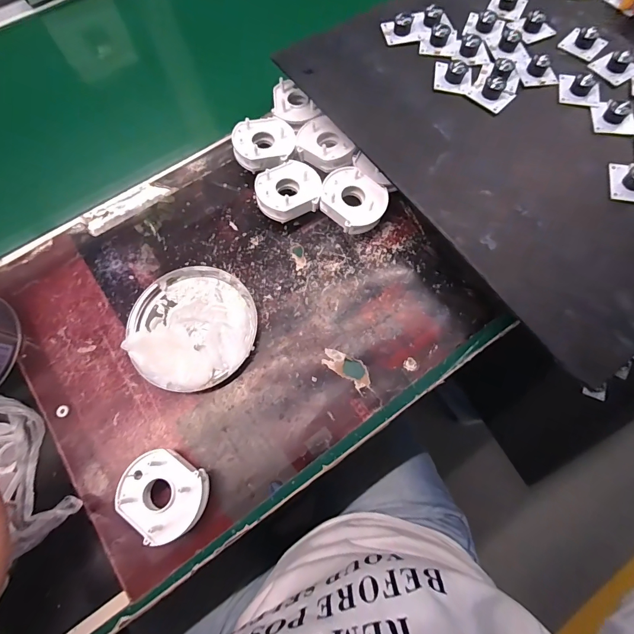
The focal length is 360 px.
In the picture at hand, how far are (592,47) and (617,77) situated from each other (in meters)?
0.050

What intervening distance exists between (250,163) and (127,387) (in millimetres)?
274

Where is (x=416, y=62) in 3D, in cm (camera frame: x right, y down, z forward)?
(11.7, -29.9, 42.1)

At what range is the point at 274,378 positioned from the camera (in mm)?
352

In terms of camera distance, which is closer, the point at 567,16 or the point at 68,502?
the point at 68,502

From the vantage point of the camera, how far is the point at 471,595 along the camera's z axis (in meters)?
0.251

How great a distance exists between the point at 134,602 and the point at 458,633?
0.828 ft

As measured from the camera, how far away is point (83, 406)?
1.143 ft

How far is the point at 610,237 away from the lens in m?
0.345

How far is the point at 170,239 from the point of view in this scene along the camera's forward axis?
16.13 inches

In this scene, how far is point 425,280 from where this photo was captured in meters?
0.382

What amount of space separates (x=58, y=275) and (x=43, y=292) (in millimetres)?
24

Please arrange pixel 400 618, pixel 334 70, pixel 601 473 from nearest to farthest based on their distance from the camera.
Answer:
pixel 400 618 → pixel 334 70 → pixel 601 473

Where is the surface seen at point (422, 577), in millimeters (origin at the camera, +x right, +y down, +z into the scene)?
(78, 193, 265)

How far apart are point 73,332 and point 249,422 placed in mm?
209

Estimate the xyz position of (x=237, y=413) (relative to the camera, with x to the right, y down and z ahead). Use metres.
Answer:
(-0.076, 0.093, 0.343)

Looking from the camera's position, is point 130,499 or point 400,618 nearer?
point 400,618

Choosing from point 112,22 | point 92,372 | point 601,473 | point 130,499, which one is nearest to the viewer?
point 130,499

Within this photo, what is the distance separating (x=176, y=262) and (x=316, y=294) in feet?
0.519

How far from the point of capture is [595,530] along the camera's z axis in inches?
31.84

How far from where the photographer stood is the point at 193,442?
33.6 cm

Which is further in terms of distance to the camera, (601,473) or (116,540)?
(601,473)

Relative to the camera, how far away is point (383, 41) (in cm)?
43.3
